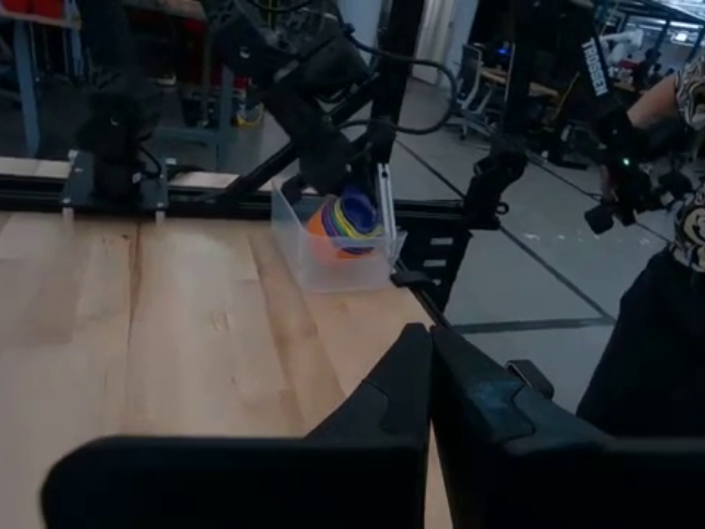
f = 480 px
As the crow flies, the spot at pixel [231, 109] to the cups near [348, 221] is 10.1 feet.
As the crow flies, the spot at pixel [107, 341] to the spot at pixel [486, 440] is 1.5 feet.
As the crow flies, the spot at pixel [525, 225] to the spot at pixel [561, 182] is 5.4 feet.
As the crow flies, the spot at pixel [319, 249] to the spot at pixel [639, 241] is 12.8 feet.
Along the camera's viewing axis, the spot at pixel [639, 241] is 12.0 feet out.
The distance from the camera to the cups near [348, 221] is 2.0 feet.
From the viewpoint of this photo, the spot at pixel [107, 341] is 1.5 feet away.
